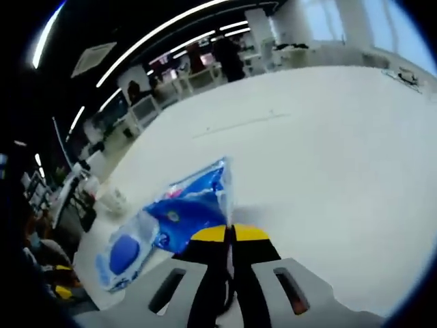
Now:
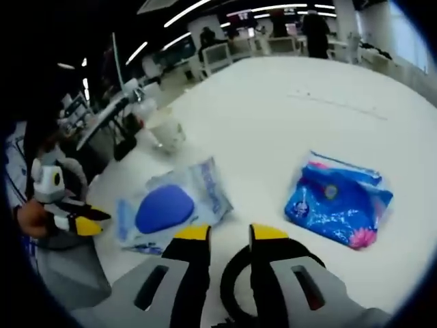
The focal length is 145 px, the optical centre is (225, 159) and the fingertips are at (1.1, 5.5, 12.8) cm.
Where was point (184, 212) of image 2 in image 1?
[134, 251]
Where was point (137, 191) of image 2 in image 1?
[105, 247]
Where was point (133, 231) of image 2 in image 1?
[111, 275]
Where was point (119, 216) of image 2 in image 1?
[99, 269]
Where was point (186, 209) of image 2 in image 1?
[134, 248]
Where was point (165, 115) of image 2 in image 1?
[106, 186]
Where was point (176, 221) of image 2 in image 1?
[132, 258]
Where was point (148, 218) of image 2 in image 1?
[116, 262]
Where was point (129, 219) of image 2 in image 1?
[106, 268]
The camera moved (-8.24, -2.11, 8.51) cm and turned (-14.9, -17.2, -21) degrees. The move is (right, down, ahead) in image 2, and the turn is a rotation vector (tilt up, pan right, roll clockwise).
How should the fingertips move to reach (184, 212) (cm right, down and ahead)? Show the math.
Match in image 1: (134, 251)
Lens distortion: too large to triangulate
Depth by eye ≈ 17.6 cm
Right of the camera ≈ -5.4 cm
Down from the camera ≈ 6.9 cm
Offset = (right, down, depth) − fingertips = (-5.4, 6.9, 17.6) − (1.1, 5.5, 12.8) = (-6.5, 1.4, 4.8) cm
Between the fingers? no
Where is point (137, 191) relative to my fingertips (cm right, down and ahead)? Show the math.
Match in image 1: (105, 247)
Lens distortion: too large to triangulate
Depth by eye ≈ 23.2 cm
Right of the camera ≈ -16.4 cm
Down from the camera ≈ 6.0 cm
Offset = (right, down, depth) − fingertips = (-16.4, 6.0, 23.2) − (1.1, 5.5, 12.8) = (-17.5, 0.5, 10.4) cm
Between the fingers? no
